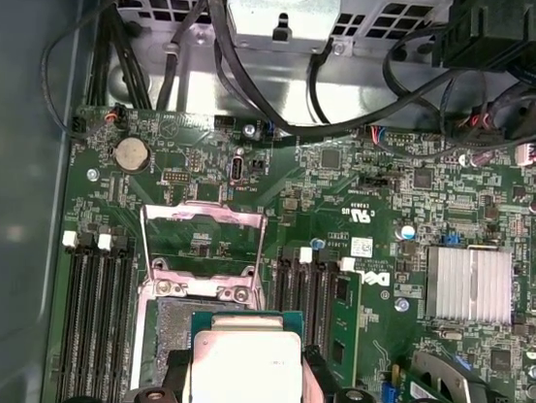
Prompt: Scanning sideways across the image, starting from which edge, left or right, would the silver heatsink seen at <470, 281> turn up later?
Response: left

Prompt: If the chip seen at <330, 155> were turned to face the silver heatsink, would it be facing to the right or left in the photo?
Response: right

